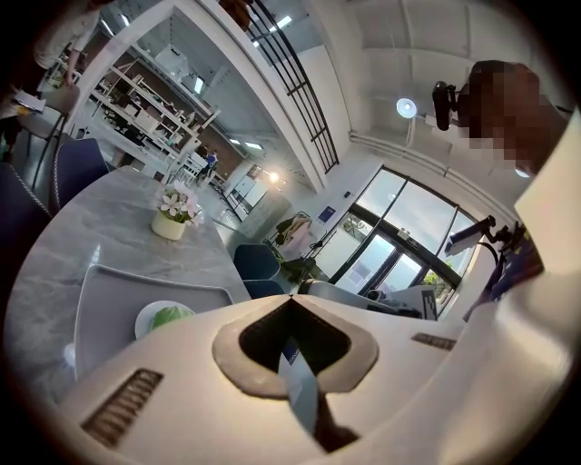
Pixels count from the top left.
<question>Need to know the nearer one: pixel (274, 210) or pixel (231, 202).</question>
<answer>pixel (274, 210)</answer>
<question>Need to know the nearer one: pixel (226, 231) or pixel (239, 172).</question>
<answer>pixel (226, 231)</answer>
<question>Need to know the nearer one: pixel (391, 124) or pixel (167, 195).</question>
<answer>pixel (167, 195)</answer>
<question>Say the depth of pixel (412, 211).</question>
<answer>299 cm</answer>
<question>Not the pixel distance, the real one: how far is pixel (226, 231) from pixel (231, 202)?</question>
<answer>261 cm</answer>
